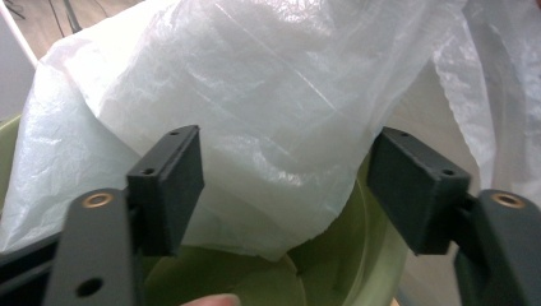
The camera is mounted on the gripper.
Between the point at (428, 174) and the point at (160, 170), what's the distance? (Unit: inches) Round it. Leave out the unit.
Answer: 3
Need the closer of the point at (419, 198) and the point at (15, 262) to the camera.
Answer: point at (15, 262)
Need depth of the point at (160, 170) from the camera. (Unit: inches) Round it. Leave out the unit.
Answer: 3
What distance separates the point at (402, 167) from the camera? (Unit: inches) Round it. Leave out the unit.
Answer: 3
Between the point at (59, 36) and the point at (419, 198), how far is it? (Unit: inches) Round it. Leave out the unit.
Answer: 132
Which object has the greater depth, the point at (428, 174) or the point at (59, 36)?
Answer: point at (59, 36)
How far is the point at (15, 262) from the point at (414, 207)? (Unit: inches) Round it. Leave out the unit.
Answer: 4
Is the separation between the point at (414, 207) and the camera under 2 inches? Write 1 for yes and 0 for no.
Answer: 0
